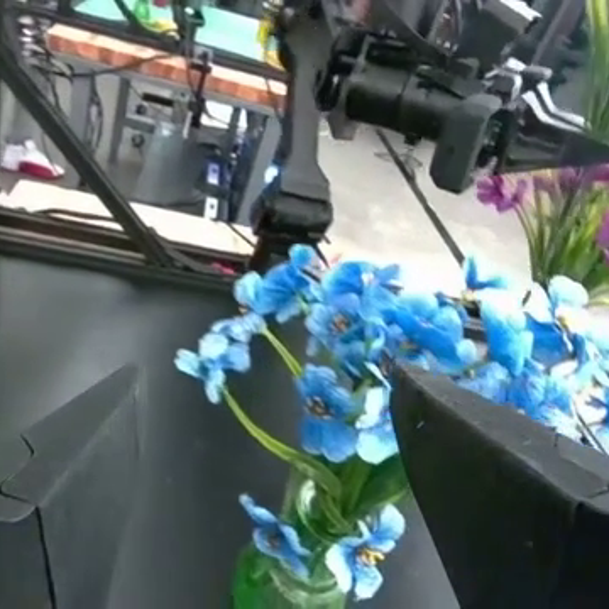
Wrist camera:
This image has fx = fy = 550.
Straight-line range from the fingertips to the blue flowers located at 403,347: one hundred three millimetres.
